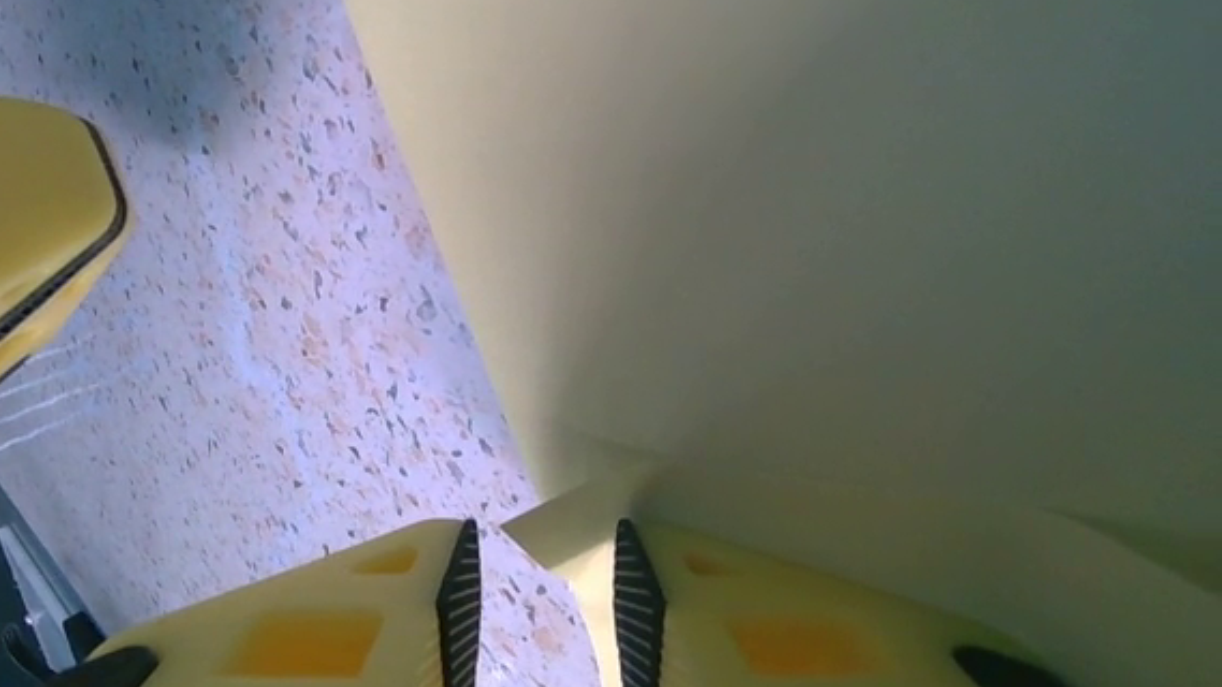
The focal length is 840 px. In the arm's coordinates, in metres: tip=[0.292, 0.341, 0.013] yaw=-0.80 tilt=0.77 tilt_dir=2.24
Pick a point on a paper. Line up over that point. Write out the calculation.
Paper: pixel (815, 112)
Where the gripper would land: (558, 554)
Error right in the picture: about 0.022 m
Error up in the picture: about 0.053 m
Picture right, in the arm's axes = (cos(yaw), sin(yaw)) = (cos(-0.80), sin(-0.80)) = (0.697, -0.717)
Picture up, in the arm's axes = (-sin(yaw), cos(yaw)) = (0.717, 0.697)
Move = error right * picture right + error up * picture up = 0.022 * (0.697, -0.717) + 0.053 * (0.717, 0.697) = (0.053, 0.021) m
Target = tip + move = (0.292, 0.341) + (0.053, 0.021) = (0.345, 0.362) m
Distance to move = sqrt(0.053^2 + 0.021^2) = 0.057 m
Lined up already (within 0.02 m)? 0.057 >= 0.02, so no
